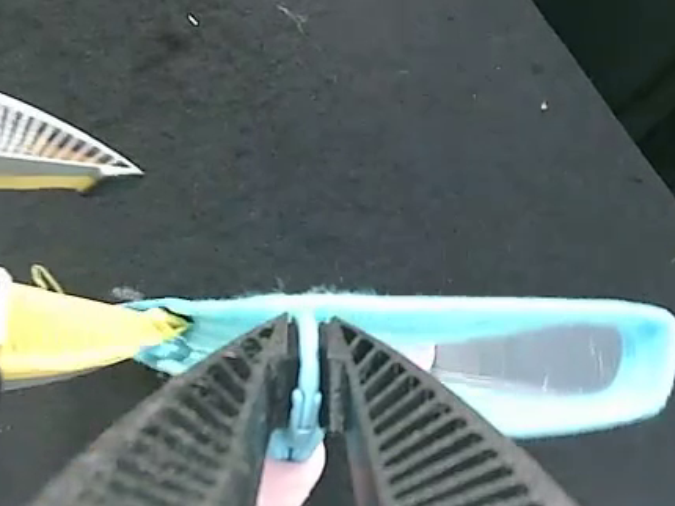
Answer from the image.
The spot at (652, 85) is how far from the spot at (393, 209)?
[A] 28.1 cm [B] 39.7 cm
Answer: [B]
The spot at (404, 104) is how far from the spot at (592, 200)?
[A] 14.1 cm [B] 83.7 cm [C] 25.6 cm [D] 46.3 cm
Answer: [A]
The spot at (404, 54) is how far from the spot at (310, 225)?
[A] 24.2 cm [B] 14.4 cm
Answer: [B]
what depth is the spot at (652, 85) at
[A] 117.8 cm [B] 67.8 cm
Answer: [B]
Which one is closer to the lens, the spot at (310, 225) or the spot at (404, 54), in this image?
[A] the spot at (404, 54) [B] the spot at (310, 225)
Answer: [B]
